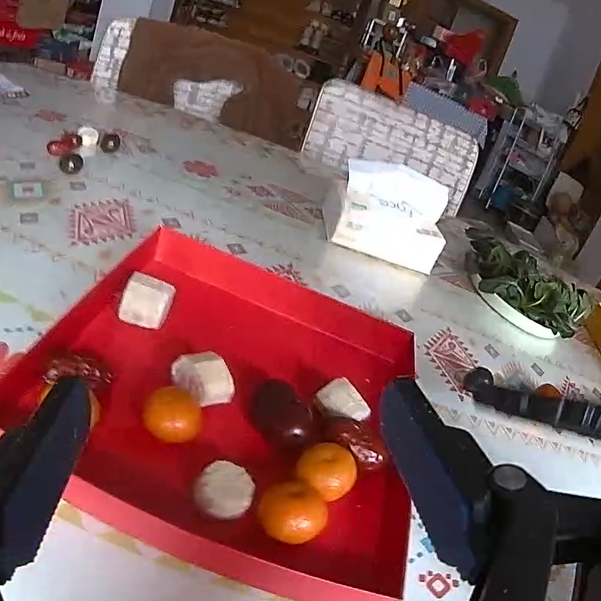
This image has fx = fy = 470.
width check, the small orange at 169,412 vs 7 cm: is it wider no
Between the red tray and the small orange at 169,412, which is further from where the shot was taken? red tray
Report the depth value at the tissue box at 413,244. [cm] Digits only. 52
